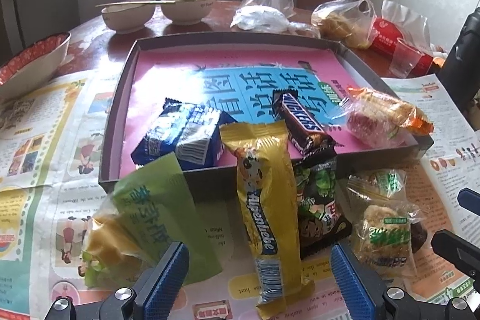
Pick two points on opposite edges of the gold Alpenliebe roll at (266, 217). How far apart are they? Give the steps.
Physical size ≈ 3.0 cm
Edge pixels: (243, 222), (296, 211)
Size in pixels = √((296 - 243)² + (222 - 211)²) = 54 px
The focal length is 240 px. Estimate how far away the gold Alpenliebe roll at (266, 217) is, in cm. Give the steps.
Distance from the camera = focal length × physical size / size in pixels = 240 × 3.0 / 54 = 13.3 cm
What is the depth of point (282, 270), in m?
0.12
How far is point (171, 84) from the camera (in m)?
0.23
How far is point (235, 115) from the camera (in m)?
0.21
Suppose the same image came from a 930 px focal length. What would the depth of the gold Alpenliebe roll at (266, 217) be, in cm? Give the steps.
Distance from the camera = focal length × physical size / size in pixels = 930 × 3.0 / 54 = 51.7 cm
